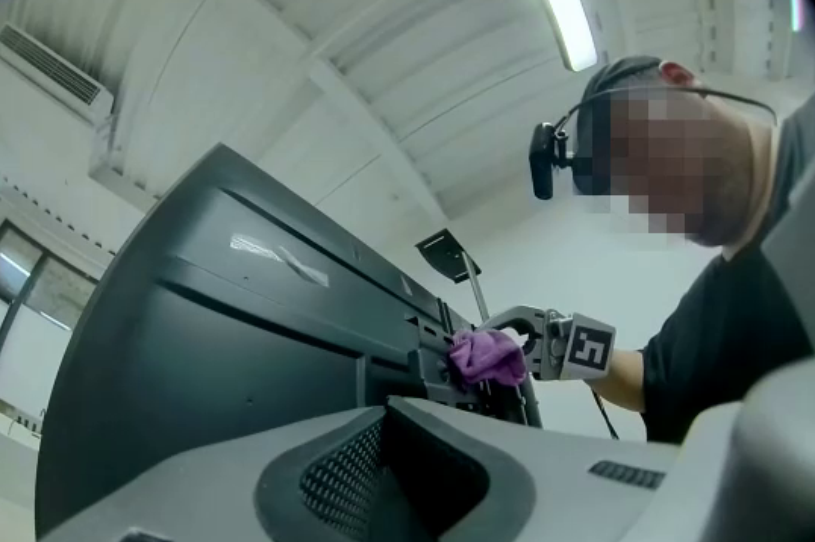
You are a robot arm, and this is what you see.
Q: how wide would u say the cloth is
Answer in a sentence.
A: The true width of the cloth is 66 millimeters.
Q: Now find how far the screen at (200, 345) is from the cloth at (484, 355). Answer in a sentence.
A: The real-world distance between the cloth and the screen is approximately 313 millimeters.
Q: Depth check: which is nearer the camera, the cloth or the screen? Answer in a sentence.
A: Of the cloth and the screen, the lower depth value goes to the screen.
